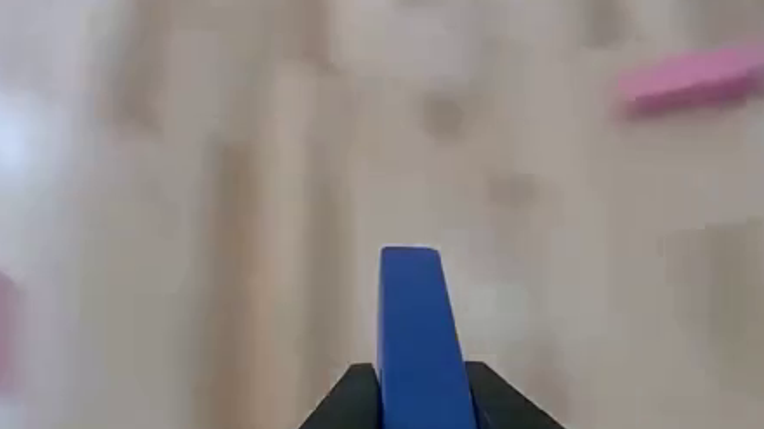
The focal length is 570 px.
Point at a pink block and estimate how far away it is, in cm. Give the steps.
Position in the image: (707, 77)
Opposite edges: (697, 52), (706, 105)
Size in pixels = sqrt((706 - 697)**2 + (105 - 52)**2) = 54 px
Physical size ~ 3.0 cm
Depth = focal length * physical size / size in pixels = 570 * 3.0 / 54 = 31.7 cm
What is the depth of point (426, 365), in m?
0.097
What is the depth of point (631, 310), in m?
0.282
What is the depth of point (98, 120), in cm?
39.5
